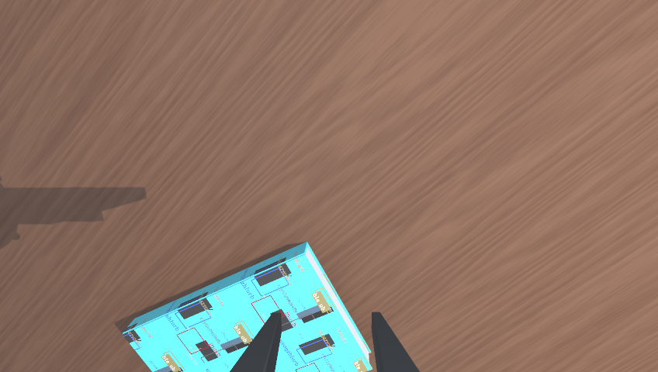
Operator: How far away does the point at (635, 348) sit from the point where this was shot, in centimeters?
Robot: Roughly 31 centimeters from the viewpoint.
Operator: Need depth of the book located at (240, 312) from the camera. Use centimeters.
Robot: Depth: 29 centimeters.
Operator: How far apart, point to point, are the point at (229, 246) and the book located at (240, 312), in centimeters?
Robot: Somewhere around 5 centimeters.
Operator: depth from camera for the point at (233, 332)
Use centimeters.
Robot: Roughly 30 centimeters.
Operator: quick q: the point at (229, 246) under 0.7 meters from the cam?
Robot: Yes
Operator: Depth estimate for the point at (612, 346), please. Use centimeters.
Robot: Its depth is about 31 centimeters.
